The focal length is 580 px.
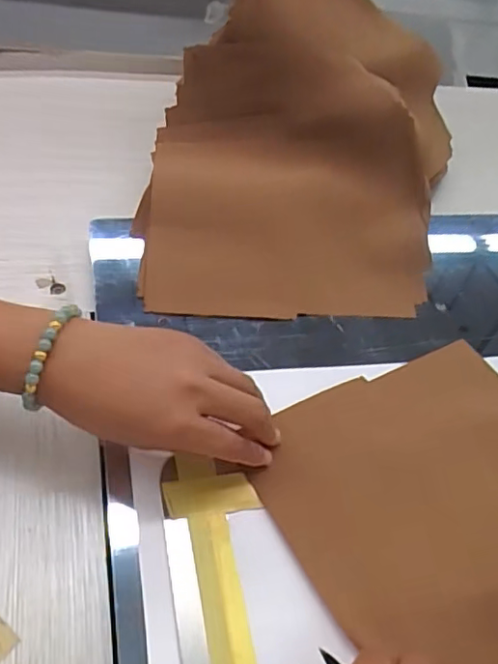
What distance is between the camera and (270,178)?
51.4 cm

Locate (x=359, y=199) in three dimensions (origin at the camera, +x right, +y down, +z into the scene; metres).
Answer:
(0.099, -0.119, 0.521)

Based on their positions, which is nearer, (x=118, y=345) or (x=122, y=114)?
(x=118, y=345)

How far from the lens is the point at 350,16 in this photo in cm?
55.1

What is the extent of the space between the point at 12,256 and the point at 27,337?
19.6 cm

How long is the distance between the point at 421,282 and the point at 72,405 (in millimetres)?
312

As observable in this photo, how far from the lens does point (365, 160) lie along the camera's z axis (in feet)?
1.74

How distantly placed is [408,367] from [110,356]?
241 mm

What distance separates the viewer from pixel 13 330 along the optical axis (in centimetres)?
32.2

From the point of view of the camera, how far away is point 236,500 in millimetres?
355

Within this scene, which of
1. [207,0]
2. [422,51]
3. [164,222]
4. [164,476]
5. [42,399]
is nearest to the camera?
[42,399]

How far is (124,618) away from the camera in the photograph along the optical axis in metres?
0.31

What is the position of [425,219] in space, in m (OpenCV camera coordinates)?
(0.161, -0.103, 0.530)

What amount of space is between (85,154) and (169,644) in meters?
0.47

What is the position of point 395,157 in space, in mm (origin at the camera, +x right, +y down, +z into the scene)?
(134, -161, 533)

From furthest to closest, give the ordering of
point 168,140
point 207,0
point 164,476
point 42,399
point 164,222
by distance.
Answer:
point 207,0
point 168,140
point 164,222
point 164,476
point 42,399

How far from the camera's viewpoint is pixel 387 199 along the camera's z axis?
52.3 centimetres

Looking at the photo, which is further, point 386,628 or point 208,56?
point 208,56

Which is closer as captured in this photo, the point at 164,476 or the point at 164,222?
the point at 164,476

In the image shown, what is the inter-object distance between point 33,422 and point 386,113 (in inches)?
15.78

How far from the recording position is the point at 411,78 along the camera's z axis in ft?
2.05

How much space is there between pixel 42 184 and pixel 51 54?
0.689 ft

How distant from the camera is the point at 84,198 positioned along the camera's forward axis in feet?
1.80
